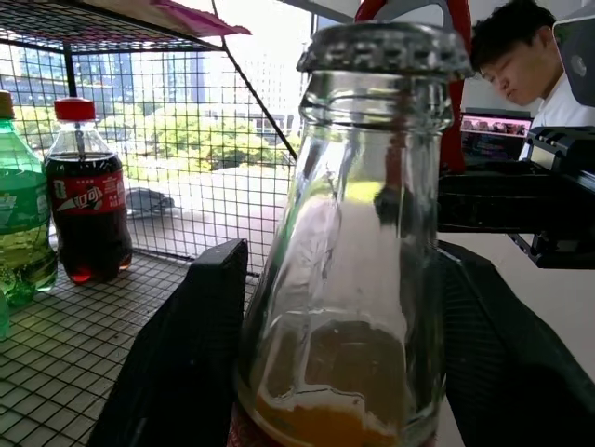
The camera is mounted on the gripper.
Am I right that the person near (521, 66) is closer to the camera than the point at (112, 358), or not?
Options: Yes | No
No
